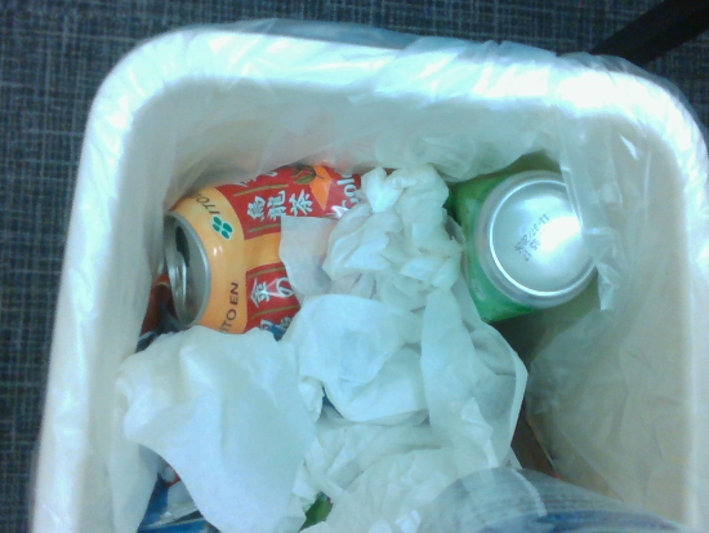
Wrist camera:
> the depth at the spot at pixel column 518, row 3? Tell me briefly.
56.5 centimeters from the camera.
> Is the spot at pixel column 447, row 72 less than 20 centimeters away from where the picture was taken?
nope
> the depth at the spot at pixel column 115, row 9? Answer in a sentence.
It's roughly 51.9 centimeters from the lens.
> Distance of the spot at pixel column 509, row 13 from the lens? Tell me briefly.
Depth: 56.4 centimeters.
> distance camera the spot at pixel column 67, row 5
Tell me briefly.
51.4 centimeters or so.
> Please report the distance between the lens and the spot at pixel column 1, row 258. Answer in a sentence.
That's 50.3 centimeters.
